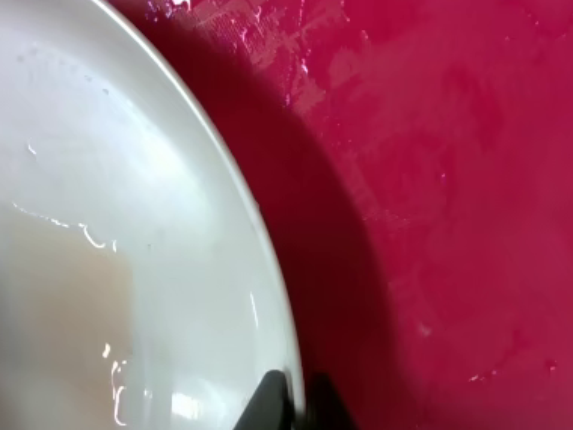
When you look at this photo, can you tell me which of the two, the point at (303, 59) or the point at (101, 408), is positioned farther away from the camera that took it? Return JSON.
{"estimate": "point at (101, 408)"}
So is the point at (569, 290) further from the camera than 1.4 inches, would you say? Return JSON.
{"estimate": true}
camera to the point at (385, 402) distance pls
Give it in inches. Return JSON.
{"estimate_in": 3.8}
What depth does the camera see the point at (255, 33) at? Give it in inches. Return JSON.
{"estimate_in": 3.7}
